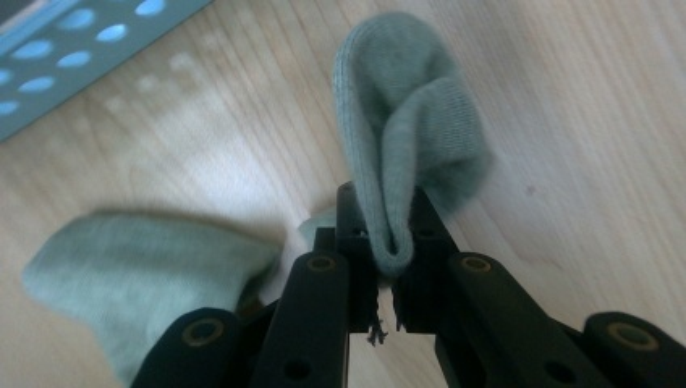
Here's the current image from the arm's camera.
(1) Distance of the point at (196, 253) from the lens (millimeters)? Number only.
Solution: 123
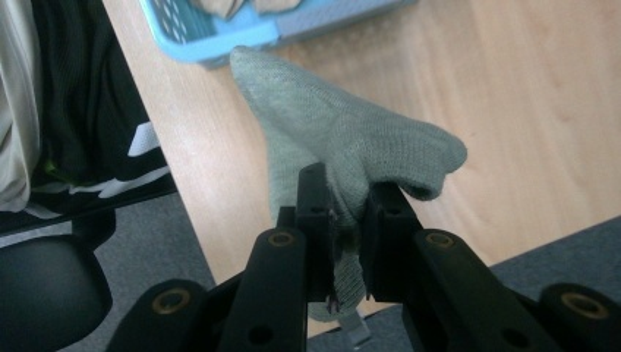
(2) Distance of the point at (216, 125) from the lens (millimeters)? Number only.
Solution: 259
